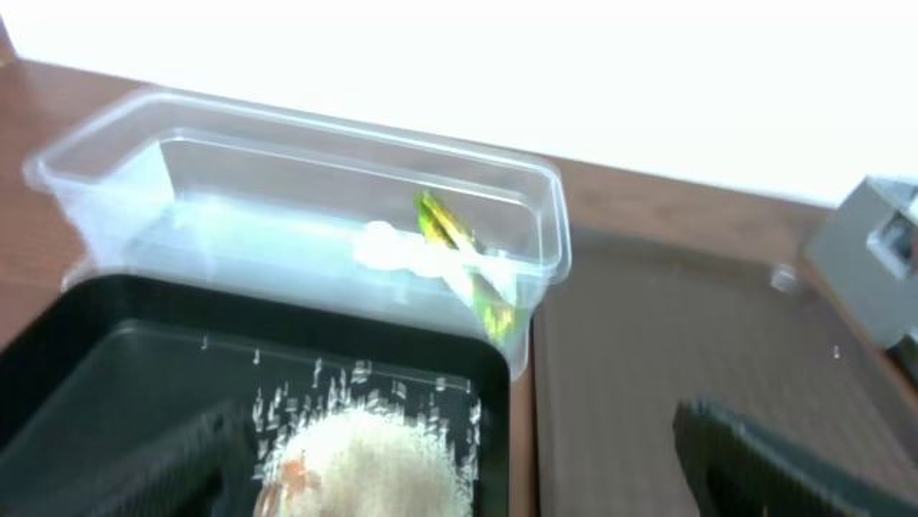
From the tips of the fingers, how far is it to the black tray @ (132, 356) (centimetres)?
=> approximately 28.7 cm
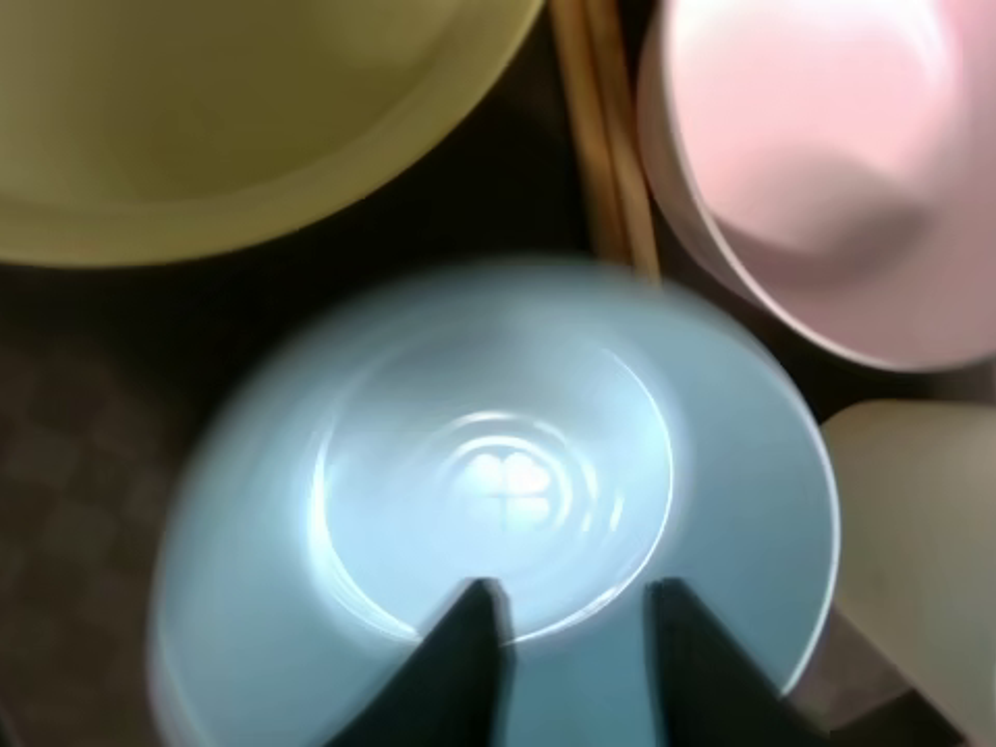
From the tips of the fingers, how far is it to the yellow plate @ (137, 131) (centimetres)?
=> approximately 13.1 cm
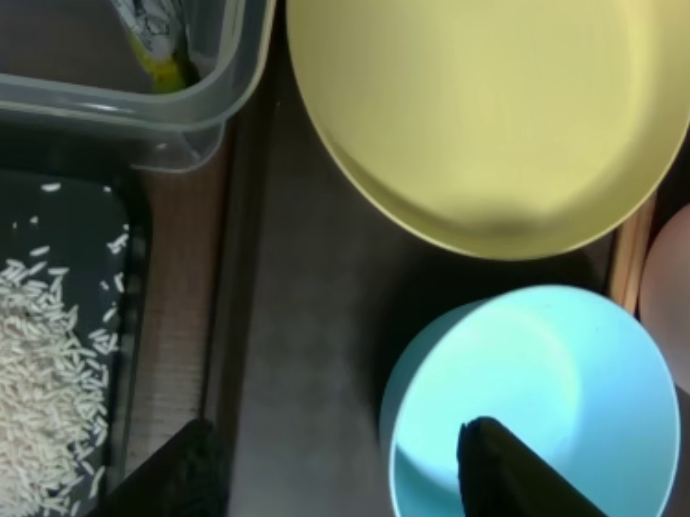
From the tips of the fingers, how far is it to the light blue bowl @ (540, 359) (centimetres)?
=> approximately 18.8 cm
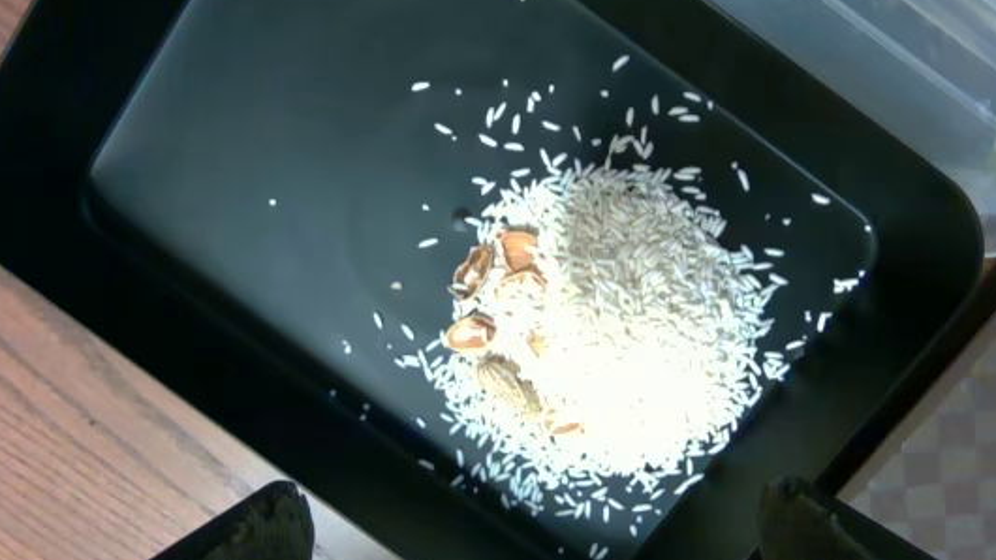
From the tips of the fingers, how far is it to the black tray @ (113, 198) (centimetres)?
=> approximately 21.3 cm
